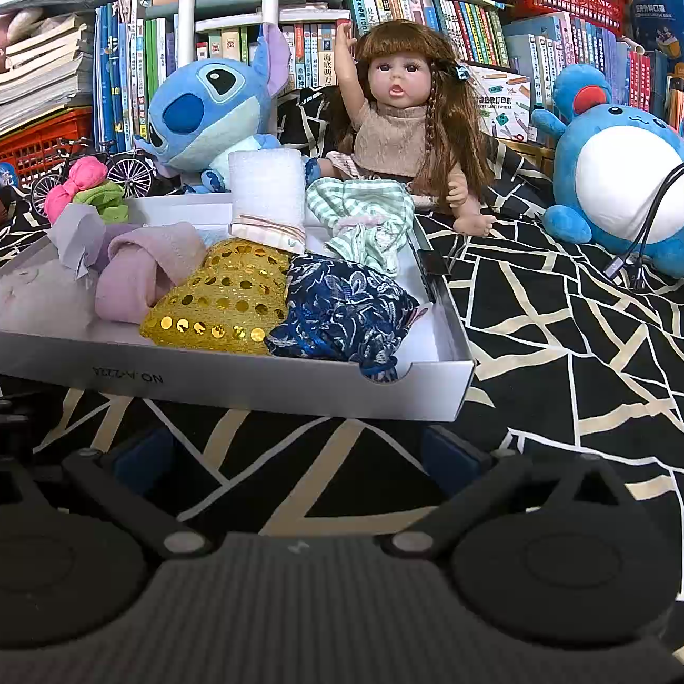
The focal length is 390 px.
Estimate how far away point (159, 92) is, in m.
0.354
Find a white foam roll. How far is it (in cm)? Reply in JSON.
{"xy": [268, 179], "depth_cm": 22.3}
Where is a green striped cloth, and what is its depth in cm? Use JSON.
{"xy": [367, 217], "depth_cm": 24.8}
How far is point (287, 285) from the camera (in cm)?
19.8
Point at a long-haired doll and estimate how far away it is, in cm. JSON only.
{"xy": [405, 117], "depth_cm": 35.8}
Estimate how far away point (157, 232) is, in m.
0.213
